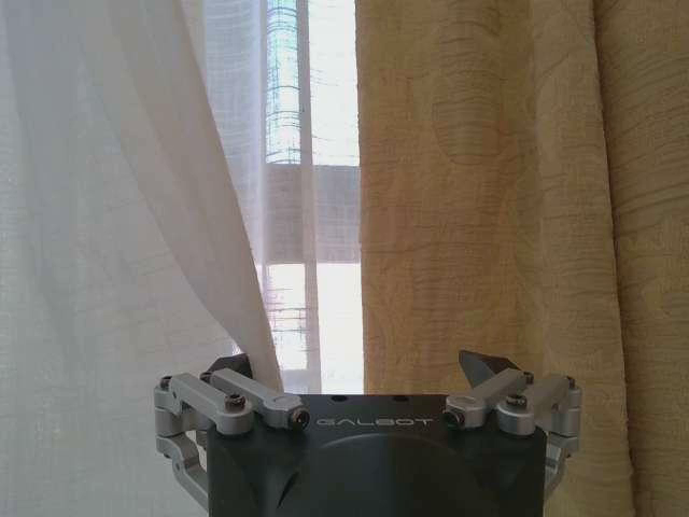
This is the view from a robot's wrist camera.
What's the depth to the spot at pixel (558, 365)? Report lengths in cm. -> 34.1 cm
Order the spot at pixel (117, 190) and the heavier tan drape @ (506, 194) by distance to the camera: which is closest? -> the heavier tan drape @ (506, 194)
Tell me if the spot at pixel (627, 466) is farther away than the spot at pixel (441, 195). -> no
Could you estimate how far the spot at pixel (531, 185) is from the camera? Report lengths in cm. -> 40.0 cm
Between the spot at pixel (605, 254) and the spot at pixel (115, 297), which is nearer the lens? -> the spot at pixel (605, 254)
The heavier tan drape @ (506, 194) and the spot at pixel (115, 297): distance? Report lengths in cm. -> 53.3 cm
